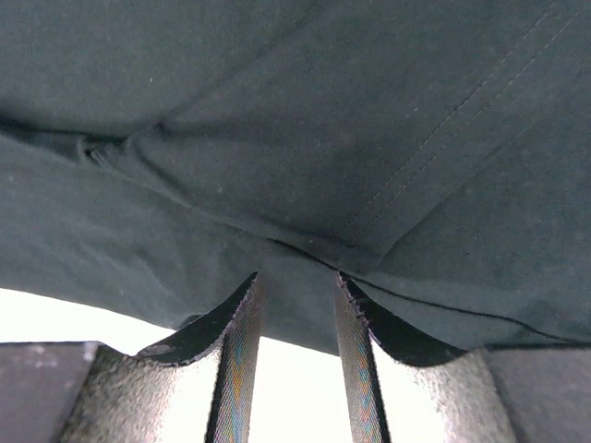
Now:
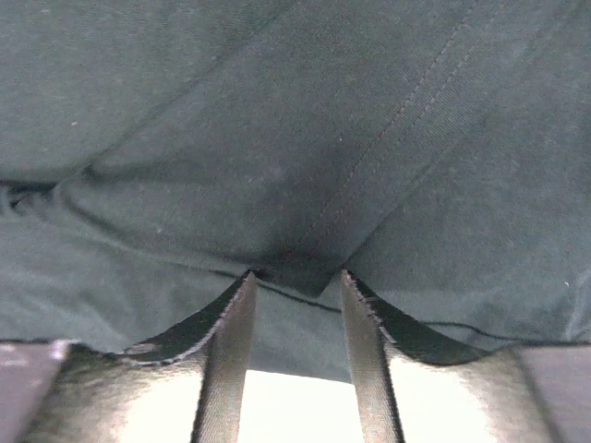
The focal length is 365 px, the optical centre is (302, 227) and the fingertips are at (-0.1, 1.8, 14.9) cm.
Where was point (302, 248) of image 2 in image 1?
[358, 222]
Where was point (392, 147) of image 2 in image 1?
[468, 123]
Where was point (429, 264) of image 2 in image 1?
[487, 249]
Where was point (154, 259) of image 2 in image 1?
[211, 219]
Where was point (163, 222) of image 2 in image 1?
[225, 182]
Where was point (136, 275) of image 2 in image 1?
[190, 233]
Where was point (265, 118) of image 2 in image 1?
[340, 84]
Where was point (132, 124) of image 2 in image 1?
[206, 83]
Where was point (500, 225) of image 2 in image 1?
[569, 214]
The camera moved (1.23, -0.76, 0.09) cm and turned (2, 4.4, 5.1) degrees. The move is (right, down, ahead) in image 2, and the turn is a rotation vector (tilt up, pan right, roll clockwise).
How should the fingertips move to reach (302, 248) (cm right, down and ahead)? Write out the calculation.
In image 1: (358, 222)
Lens distortion: small
With the camera's turn undone = (358, 222) rotated by (-2, -4.4, -5.1) degrees = (330, 231)
Disparity in x = 330 - 302 = 28 px
Pixels from centre = 330 - 302 = 28 px
Depth = (focal length * move right - pixels from centre * move ahead) / disparity = (365 * 1.23 - 28 * 0.09) / 28 = (448.95 - 2.52) / 28 = 446.43 / 28 = 15.9 cm
Right of the camera = (x - centre x) * depth / focal length = (302 - 302) * 15.9 / 365 = 0.0 cm
Down from the camera = (y - centre y) * depth / focal length = (248 - 227) * 15.9 / 365 = 0.9 cm
Offset = (right, down, depth) - fingertips = (0.0, 0.9, 15.9) - (-0.1, 1.8, 14.9) = (0.1, -0.9, 1.0) cm
Is that point where the fingertips would close? maybe
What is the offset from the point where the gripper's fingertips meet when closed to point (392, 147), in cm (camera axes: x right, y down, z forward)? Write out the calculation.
In image 1: (468, 123)
Lens distortion: small
With the camera's turn undone = (468, 123) rotated by (-2, -4.4, -5.1) degrees = (425, 127)
Disparity in x = 425 - 392 = 33 px
Pixels from centre = 425 - 302 = 123 px
Depth = (focal length * move right - pixels from centre * move ahead) / disparity = (365 * 1.23 - 123 * 0.09) / 33 = (448.95 - 11.07) / 33 = 437.88 / 33 = 13.3 cm
Right of the camera = (x - centre x) * depth / focal length = (392 - 302) * 13.3 / 365 = 3.3 cm
Down from the camera = (y - centre y) * depth / focal length = (147 - 227) * 13.3 / 365 = -2.9 cm
Offset = (right, down, depth) - fingertips = (3.3, -2.9, 13.3) - (-0.1, 1.8, 14.9) = (3.4, -4.7, -1.6) cm
Is that point where the fingertips would close? no
